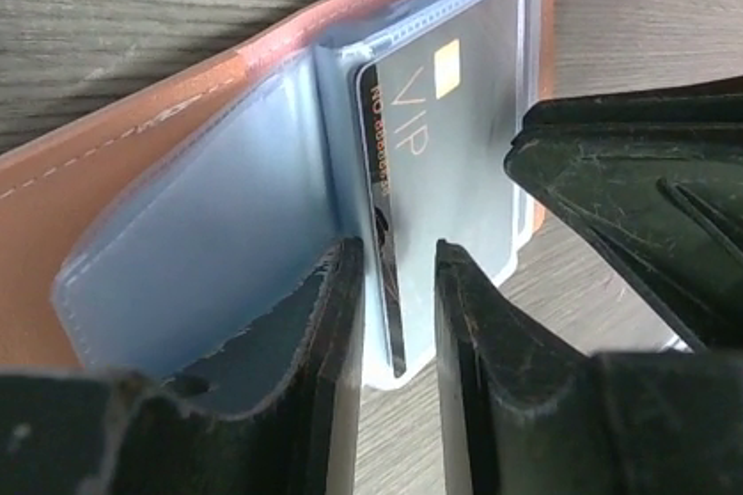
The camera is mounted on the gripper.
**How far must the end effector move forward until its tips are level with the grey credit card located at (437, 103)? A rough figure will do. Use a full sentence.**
Only counting the approach direction, the grey credit card located at (437, 103) is forward of the fingertip plane by 2 cm.

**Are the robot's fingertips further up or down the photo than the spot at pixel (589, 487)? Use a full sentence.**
In the photo, the robot's fingertips appear further up.

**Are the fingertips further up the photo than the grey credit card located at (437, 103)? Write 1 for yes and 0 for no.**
0.

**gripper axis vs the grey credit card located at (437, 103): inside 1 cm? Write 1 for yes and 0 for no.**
0

